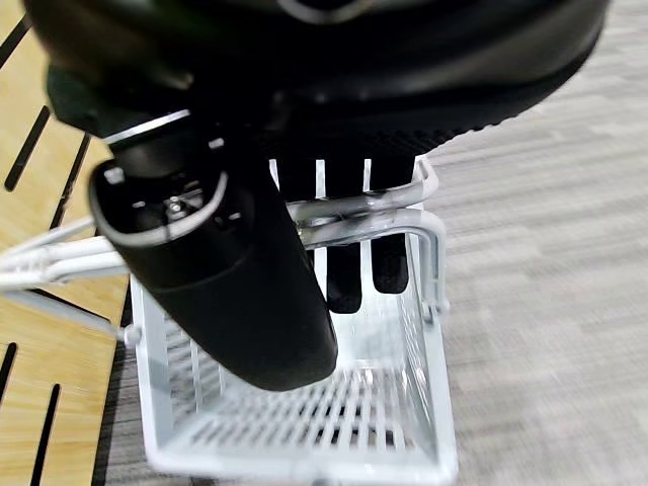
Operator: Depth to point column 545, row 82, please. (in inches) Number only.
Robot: 2.2
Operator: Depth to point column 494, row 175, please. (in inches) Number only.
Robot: 30.9
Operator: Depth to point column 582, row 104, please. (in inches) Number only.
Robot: 33.7
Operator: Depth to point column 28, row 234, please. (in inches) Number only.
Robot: 18.3
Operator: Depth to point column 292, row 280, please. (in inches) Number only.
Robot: 2.7
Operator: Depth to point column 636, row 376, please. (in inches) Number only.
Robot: 20.1
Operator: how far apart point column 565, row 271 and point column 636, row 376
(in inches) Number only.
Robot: 8.3
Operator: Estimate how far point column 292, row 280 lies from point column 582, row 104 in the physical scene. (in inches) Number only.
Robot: 45.9
